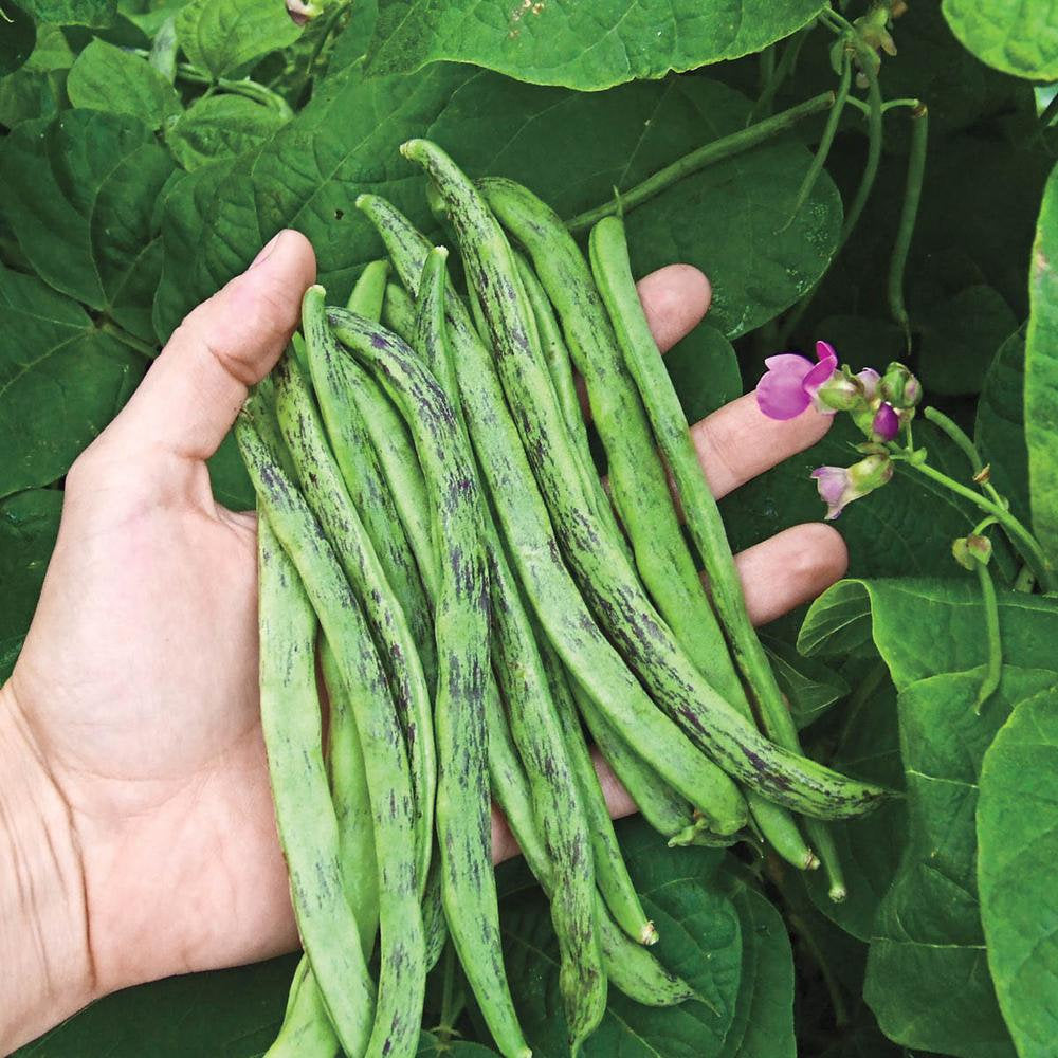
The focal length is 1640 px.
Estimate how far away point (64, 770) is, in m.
0.402
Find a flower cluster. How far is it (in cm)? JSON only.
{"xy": [850, 397], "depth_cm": 35.8}
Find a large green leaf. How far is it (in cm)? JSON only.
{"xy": [525, 153], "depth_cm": 42.9}
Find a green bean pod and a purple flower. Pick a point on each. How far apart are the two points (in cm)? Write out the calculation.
Green bean pod: pixel (530, 730), depth ≈ 38.3 cm
Purple flower: pixel (851, 482), depth ≈ 36.1 cm
Difference across the image ≈ 9.1 cm
Depth difference = 38.3 − 36.1 = 2.2 cm
Total distance = √(difference across the image² + depth difference²) = √(9.1² + 2.2²) = 9.4 cm
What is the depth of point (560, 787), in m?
0.380
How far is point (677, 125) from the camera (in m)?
0.428
